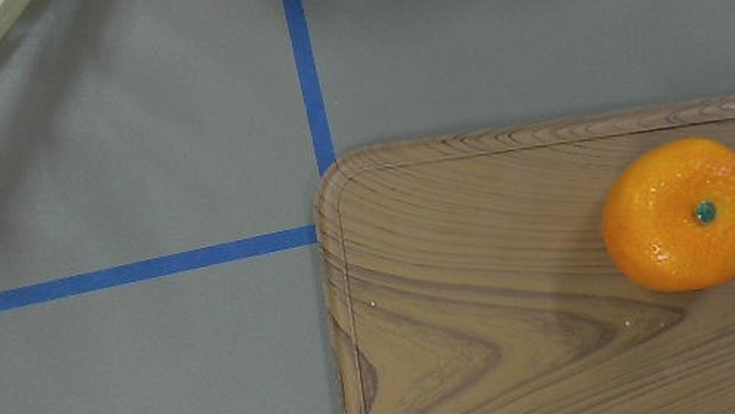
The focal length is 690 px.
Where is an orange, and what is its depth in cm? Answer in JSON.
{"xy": [685, 215], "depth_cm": 30.6}
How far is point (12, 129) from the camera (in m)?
0.374
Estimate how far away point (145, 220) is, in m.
0.370
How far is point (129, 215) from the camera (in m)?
0.371
